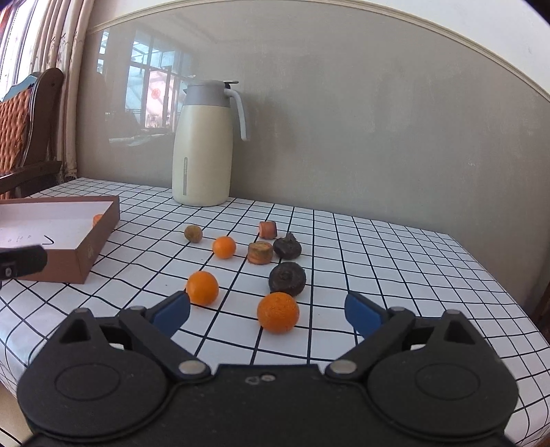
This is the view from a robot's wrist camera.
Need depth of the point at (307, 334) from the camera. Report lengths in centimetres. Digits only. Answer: 23.4
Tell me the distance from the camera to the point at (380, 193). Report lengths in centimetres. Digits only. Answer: 59.0
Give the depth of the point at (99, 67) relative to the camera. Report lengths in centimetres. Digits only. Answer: 57.3
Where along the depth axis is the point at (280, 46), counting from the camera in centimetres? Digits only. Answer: 50.2
